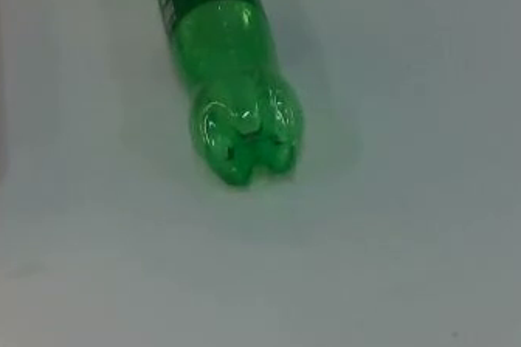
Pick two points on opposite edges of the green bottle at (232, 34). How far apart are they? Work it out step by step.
True span ≈ 5.5 cm
Endpoints: (173, 49), (266, 26)
Span in pixels = √((266 − 173)² + (49 − 26)²) = 96 px
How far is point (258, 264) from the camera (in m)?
0.484
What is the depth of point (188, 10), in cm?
53.9
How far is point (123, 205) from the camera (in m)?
0.514
